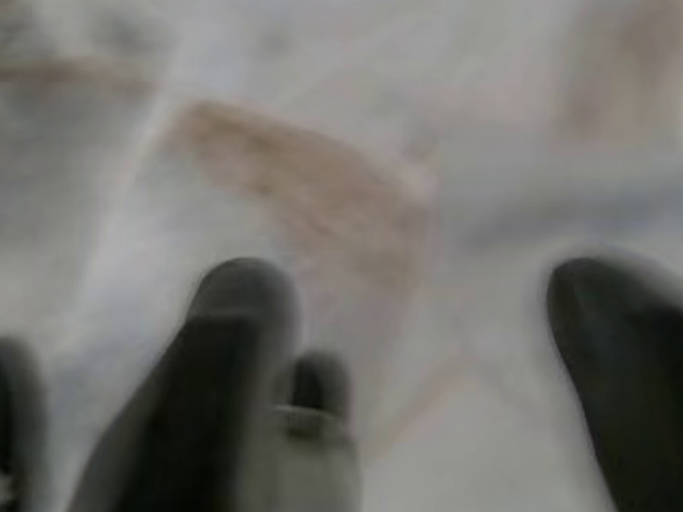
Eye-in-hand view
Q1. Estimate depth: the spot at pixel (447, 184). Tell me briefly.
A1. 659 mm from the camera.

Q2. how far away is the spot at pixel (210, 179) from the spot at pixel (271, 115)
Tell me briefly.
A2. approx 90 mm

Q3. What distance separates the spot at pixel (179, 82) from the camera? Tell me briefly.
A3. 662 mm from the camera.

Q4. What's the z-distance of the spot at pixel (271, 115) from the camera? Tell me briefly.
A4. Approximately 661 mm.

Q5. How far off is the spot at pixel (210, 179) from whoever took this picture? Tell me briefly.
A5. Somewhere near 656 mm.

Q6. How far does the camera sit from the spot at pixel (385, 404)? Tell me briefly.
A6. About 644 mm.

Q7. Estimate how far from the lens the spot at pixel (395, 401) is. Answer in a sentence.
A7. The spot at pixel (395, 401) sits about 644 mm away.

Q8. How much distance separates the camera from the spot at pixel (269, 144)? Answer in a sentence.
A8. I'd say 659 mm.

